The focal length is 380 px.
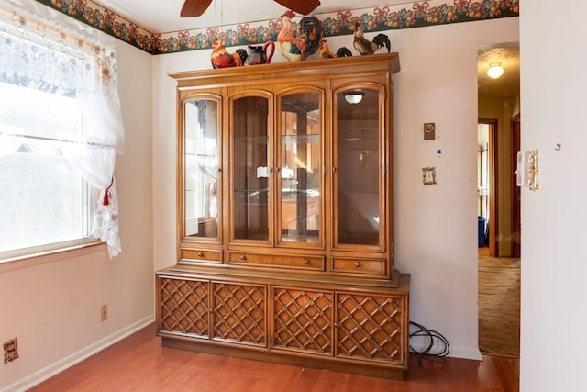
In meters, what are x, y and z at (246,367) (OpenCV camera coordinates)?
(-0.32, 1.18, 2.61)

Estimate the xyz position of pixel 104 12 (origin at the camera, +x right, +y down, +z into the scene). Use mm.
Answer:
(-1451, -1405, 2910)

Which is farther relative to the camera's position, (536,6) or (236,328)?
(236,328)

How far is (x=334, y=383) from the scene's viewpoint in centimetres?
240

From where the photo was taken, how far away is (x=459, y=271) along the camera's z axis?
2.77m

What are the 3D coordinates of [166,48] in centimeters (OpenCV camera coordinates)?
(-115, -134, 344)

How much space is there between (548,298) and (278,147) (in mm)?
1975

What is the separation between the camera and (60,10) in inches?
101

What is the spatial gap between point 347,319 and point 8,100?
7.97 ft

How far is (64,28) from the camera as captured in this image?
8.22 feet

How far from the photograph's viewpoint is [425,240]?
9.27 feet

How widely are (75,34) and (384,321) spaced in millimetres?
2803

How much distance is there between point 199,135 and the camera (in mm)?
2982

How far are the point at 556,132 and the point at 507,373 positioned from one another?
2148mm

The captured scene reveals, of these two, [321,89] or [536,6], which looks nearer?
[536,6]

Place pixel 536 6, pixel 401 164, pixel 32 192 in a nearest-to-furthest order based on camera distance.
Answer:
pixel 536 6, pixel 32 192, pixel 401 164

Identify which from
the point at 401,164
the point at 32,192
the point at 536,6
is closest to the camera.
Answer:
the point at 536,6

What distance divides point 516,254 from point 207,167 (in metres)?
4.99

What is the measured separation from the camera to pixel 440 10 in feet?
9.00

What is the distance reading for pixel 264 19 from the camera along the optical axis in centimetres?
311

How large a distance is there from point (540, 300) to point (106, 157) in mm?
2757

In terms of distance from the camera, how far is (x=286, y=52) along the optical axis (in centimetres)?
277
